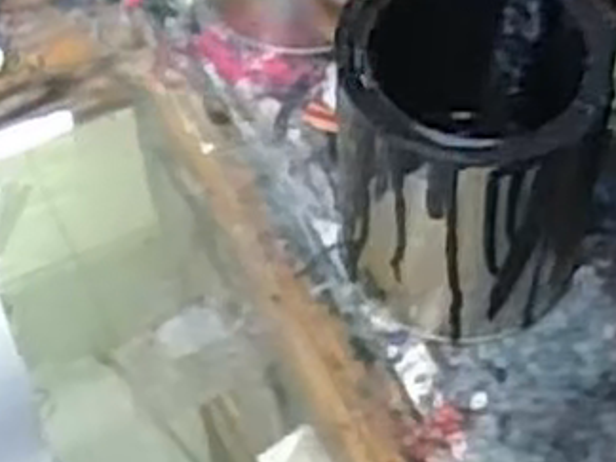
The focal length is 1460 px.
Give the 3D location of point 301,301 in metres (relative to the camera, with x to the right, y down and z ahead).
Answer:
(-0.003, 0.032, 0.665)

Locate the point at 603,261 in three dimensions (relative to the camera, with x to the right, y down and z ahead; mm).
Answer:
(137, 14, 666)

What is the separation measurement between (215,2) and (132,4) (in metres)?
0.047

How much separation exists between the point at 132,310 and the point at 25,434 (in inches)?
3.89

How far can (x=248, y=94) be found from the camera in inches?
27.93

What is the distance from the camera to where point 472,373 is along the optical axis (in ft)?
2.083

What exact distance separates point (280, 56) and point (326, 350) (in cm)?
16.5

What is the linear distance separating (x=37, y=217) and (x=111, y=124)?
59mm

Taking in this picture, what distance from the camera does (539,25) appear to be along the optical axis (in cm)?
57.7

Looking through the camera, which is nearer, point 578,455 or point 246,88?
point 578,455

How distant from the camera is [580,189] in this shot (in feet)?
1.931

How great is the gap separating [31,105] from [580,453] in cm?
32.0

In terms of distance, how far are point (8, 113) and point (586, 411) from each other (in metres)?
0.317

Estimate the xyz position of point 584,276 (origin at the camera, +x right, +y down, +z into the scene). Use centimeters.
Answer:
(12.8, 2.1, 66.7)

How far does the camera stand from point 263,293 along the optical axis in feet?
2.176

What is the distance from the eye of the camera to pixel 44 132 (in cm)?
72.1

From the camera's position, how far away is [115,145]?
712mm

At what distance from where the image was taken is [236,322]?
2.147 ft

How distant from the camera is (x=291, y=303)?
662mm

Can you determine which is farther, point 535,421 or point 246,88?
point 246,88
